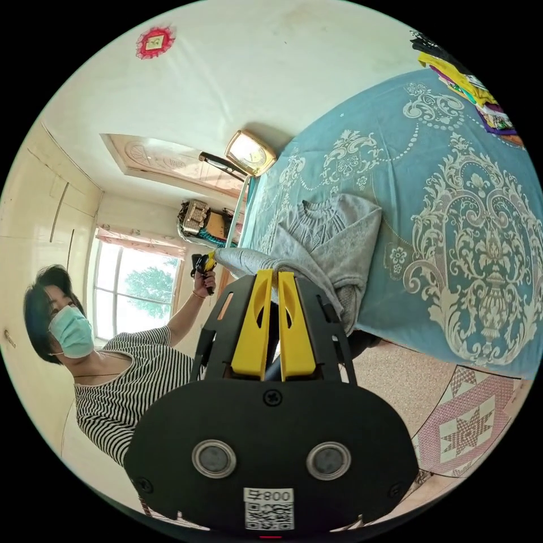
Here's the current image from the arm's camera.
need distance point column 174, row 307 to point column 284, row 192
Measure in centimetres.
327.9 cm

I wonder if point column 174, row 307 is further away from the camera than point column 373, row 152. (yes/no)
yes

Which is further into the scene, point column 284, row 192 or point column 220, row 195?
point column 220, row 195

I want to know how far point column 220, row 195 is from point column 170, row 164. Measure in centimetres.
85.2 cm

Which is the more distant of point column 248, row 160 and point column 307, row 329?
point column 248, row 160

